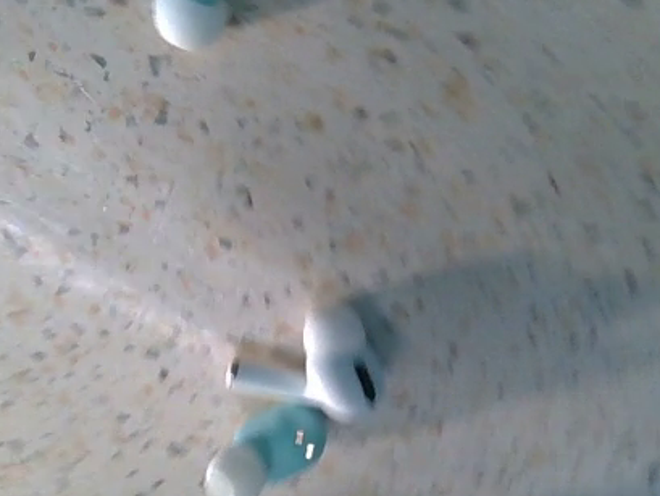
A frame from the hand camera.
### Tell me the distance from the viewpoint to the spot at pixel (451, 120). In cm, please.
11.8 centimetres.

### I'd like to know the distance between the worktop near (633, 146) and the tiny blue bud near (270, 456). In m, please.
0.092 metres.

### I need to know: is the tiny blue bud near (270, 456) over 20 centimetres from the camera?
No.

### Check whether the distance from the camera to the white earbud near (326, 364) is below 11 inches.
Yes.

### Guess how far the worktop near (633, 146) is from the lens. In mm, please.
118 millimetres.

